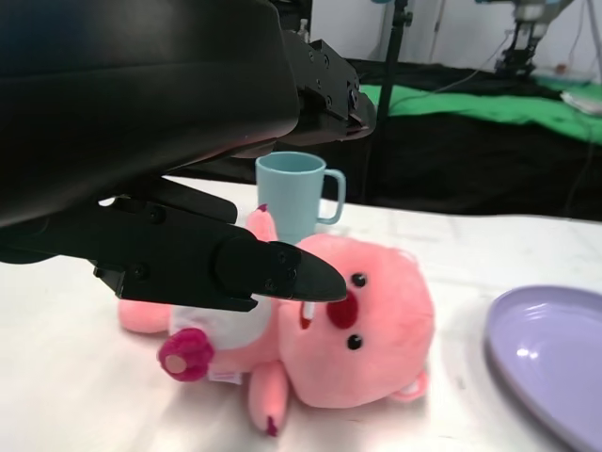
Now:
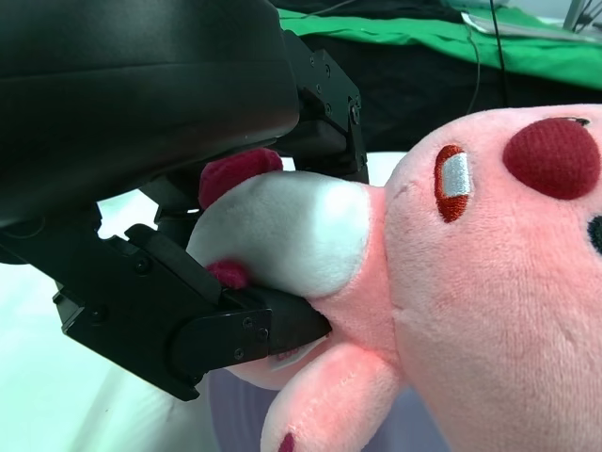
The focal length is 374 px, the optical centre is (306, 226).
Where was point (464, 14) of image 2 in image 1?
[565, 94]
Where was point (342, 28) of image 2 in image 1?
[468, 108]
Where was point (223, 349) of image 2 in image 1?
on the gripper
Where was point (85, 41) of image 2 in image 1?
on the gripper
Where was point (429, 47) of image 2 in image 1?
[544, 127]
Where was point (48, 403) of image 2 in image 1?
hidden
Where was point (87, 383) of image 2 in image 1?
hidden
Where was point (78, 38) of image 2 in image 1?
on the gripper
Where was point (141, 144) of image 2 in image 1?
on the gripper
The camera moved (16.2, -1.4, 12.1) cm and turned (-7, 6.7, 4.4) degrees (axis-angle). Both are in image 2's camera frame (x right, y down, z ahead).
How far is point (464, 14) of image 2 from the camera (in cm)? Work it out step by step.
In image 1: (565, 94)
Lens distortion: small
Corrected for the turn = (565, 94) rotated by (7, -6.7, -4.4) degrees = (504, 34)
Parallax in x = 504 − 464 = 40 px
Pixels from centre = 504 − 306 = 198 px
Depth = (focal length × move right − pixels from centre × move ahead) ÷ parallax = (374 × 16.2 − 198 × 12.1) ÷ 40 = (6058.8 − 2395.8) ÷ 40 = 3663 ÷ 40 = 91.6 cm
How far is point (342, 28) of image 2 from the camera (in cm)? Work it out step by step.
In image 1: (468, 108)
Lens distortion: small
Corrected for the turn = (468, 108) rotated by (7, -6.7, -4.4) degrees = (414, 51)
Parallax in x = 414 − 342 = 72 px
Pixels from centre = 414 − 306 = 108 px
Depth = (focal length × move right − pixels from centre × move ahead) ÷ parallax = (374 × 16.2 − 108 × 12.1) ÷ 72 = (6058.8 − 1306.8) ÷ 72 = 4752 ÷ 72 = 66.0 cm
